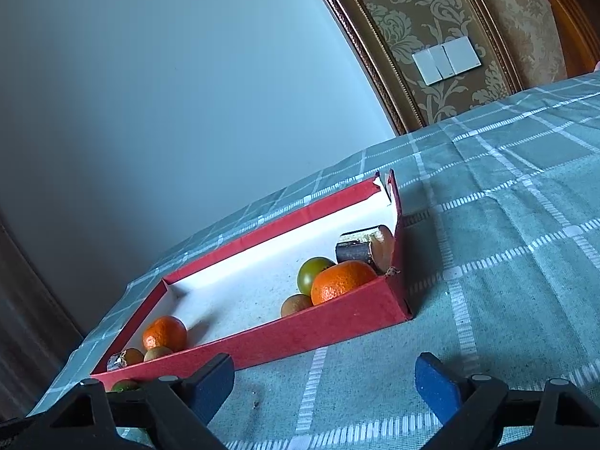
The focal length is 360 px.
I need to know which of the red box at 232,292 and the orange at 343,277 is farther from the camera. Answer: the red box
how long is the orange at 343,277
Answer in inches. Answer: ~1.6 inches
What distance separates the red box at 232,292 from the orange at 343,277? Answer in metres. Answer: ~0.194 metres
